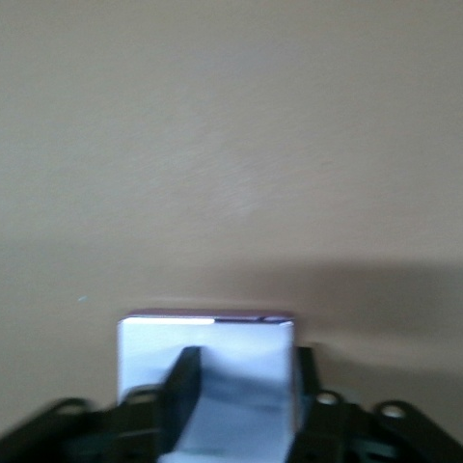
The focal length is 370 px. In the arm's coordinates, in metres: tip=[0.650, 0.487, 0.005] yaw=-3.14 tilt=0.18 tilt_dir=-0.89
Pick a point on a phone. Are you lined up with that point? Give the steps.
Phone: pixel (149, 350)
Spot straight below the gripper: (250, 368)
Error right in the picture ≈ -0.042 m
Error up in the picture ≈ 0.010 m
Picture right, in the arm's axes = (cos(yaw), sin(yaw)) = (cos(-3.14), sin(-3.14)) = (-1.000, -0.002)
Picture up, in the arm's axes = (-sin(yaw), cos(yaw)) = (0.002, -1.000)
Move = error right × picture right + error up × picture up = -0.042 × (-1.000, -0.002) + 0.010 × (0.002, -1.000) = (0.042, -0.010) m
New position = tip + move = (0.650, 0.487) + (0.042, -0.010) = (0.692, 0.477) m
Distance to move = √(0.042² + (-0.010)²) = 0.043 m
Lined up (within 0.02 m)? 0.043 ≥ 0.02, so no
